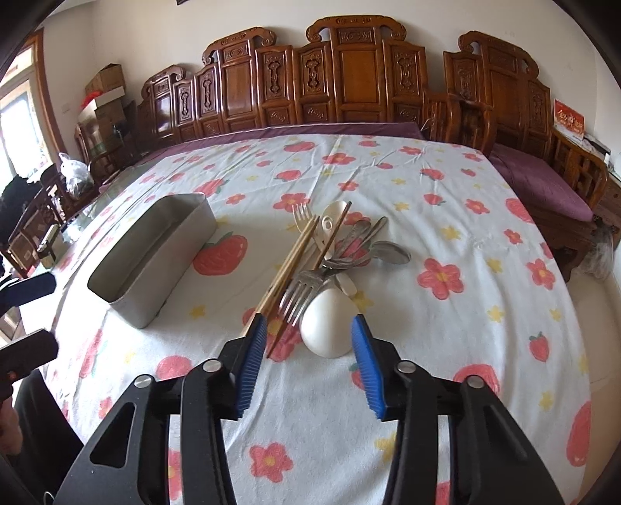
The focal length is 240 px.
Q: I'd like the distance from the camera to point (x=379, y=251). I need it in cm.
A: 25.4
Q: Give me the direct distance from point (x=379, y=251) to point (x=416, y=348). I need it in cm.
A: 11.2
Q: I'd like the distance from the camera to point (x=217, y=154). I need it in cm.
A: 61.6
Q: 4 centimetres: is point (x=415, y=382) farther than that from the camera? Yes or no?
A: yes
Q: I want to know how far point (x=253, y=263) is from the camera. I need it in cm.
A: 28.2
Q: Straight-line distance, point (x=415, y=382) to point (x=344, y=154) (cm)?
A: 50.1
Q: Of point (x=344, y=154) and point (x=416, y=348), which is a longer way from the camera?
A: point (x=344, y=154)
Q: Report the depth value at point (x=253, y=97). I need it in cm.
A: 112.2
